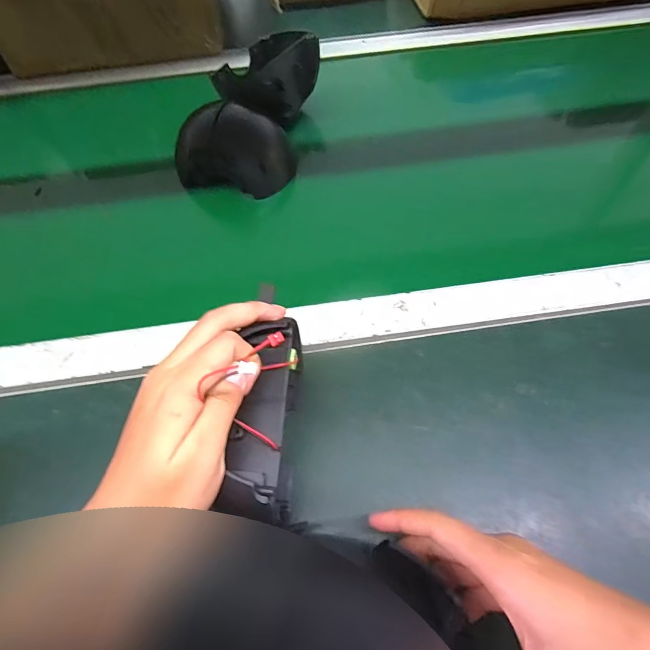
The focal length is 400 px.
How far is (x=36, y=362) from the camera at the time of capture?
342mm

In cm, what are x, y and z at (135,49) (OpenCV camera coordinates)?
(-26.9, -39.1, 56.6)

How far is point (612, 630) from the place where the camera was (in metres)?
0.162

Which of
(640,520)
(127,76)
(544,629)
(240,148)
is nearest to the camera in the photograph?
(544,629)

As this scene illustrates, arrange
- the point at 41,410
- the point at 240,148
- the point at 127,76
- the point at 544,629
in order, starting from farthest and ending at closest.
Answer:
the point at 127,76 → the point at 240,148 → the point at 41,410 → the point at 544,629

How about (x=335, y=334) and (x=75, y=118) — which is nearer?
(x=335, y=334)

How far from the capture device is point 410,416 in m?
0.308

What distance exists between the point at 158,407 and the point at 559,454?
27.2cm

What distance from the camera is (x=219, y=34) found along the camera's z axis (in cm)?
56.2

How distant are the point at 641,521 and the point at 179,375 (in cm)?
30.7

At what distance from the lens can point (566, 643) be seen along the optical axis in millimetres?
166

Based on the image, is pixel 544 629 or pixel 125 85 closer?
pixel 544 629

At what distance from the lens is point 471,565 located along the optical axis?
0.195 meters

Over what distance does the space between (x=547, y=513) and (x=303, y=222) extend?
0.517 m

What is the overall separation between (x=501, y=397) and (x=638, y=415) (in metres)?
0.100

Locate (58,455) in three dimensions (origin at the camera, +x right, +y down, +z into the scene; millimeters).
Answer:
(-214, 105, 321)

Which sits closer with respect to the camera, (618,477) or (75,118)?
(618,477)

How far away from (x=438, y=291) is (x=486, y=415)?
11.6cm

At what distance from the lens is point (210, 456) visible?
0.196 m

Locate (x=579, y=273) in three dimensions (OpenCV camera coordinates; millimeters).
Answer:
(231, -46, 363)

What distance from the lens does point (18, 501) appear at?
0.306m

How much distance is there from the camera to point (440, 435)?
0.300m

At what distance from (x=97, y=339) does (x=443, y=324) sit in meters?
0.305
